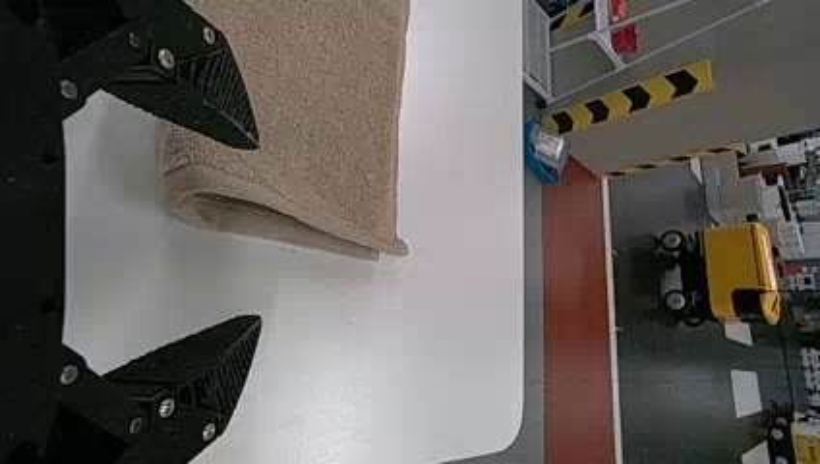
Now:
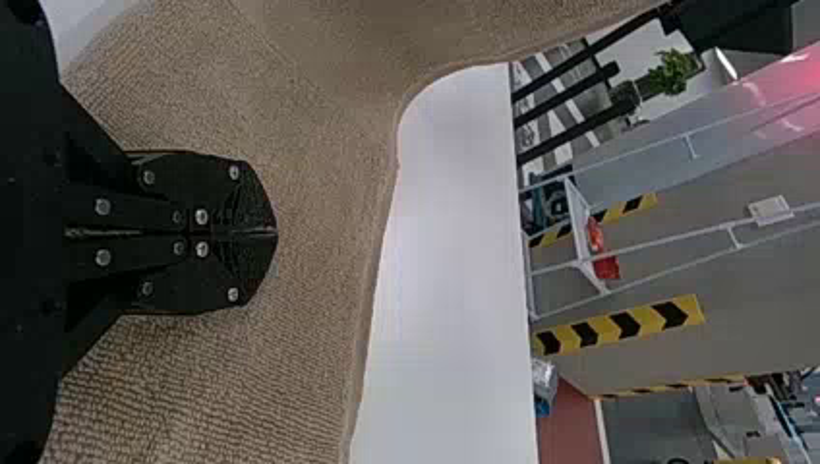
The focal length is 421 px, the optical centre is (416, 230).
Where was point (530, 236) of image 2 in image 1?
[552, 18]
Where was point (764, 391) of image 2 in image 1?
[775, 182]
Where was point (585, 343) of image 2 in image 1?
[596, 119]
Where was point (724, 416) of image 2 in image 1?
[726, 200]
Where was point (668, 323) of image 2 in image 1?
[677, 92]
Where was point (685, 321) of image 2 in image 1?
[694, 88]
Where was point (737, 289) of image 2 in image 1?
[753, 48]
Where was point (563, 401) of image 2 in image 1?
[572, 176]
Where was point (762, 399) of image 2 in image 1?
[771, 190]
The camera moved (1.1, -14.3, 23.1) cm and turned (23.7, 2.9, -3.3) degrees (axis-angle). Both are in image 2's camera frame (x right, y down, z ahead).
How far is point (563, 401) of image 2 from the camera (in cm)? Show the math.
In image 1: (572, 176)
Lens distortion: small
Corrected for the turn = (572, 176) rotated by (-23.7, -2.9, 3.3) degrees = (551, 362)
Shift in y = 362 - 401 = -39 px
Pixels from centre = 362 - 230 = 132 px
Depth = (focal length * move down - pixels from centre * move ahead) / shift = (421 * (-14.3) - 132 * 23.1) / (-39) = (-6020.3 - 3049.2) / (-39) = -9069.5 / (-39) = 232.6 cm
